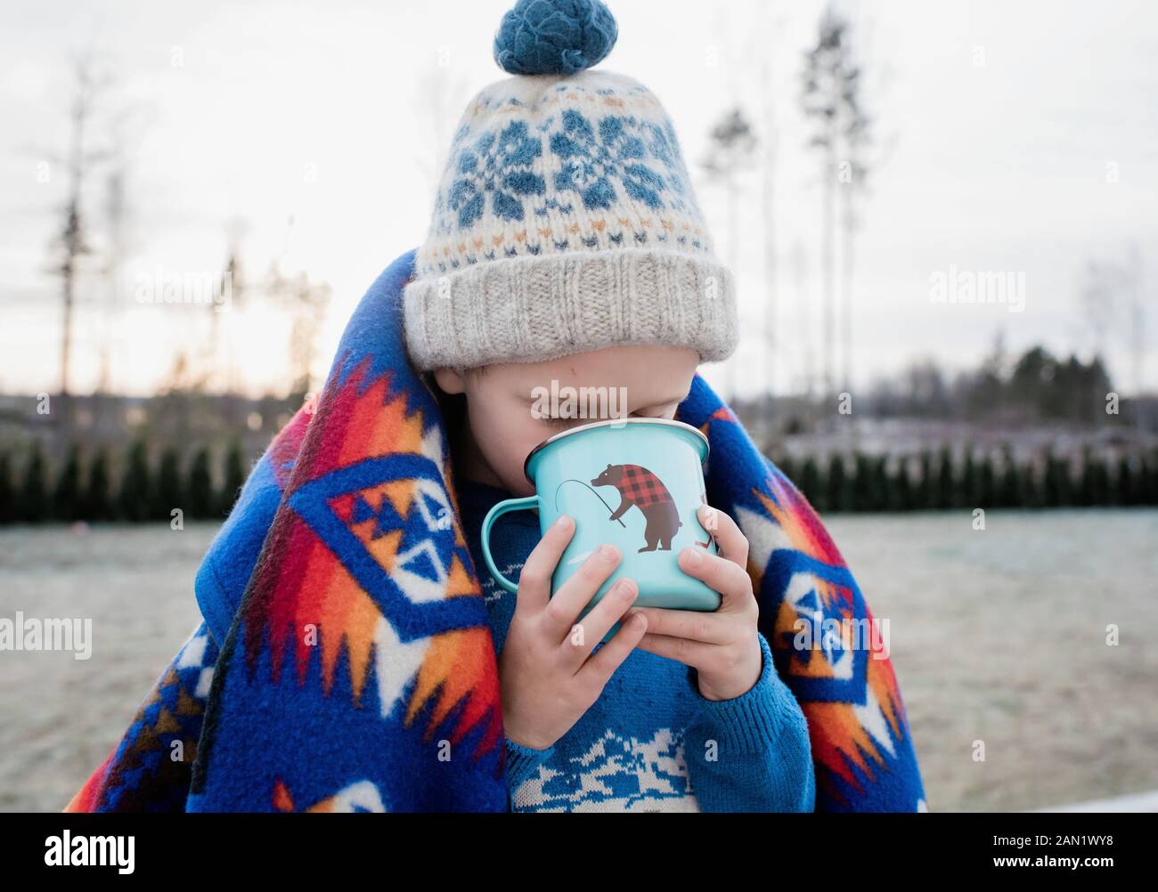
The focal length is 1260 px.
The ribbed hat brim, length end to end? Use centimeters. -> Measured along its longest side, the ribbed hat brim is about 19.6 cm.
which one is more distant the light blue enamel mug or the blue knit sweater -> In this photo, of the light blue enamel mug and the blue knit sweater, the more distant one is the blue knit sweater.
Find the distance between the ribbed hat brim and the camera. Use centimeters. -> Seen from the camera, the ribbed hat brim lies at a depth of 73.3 cm.
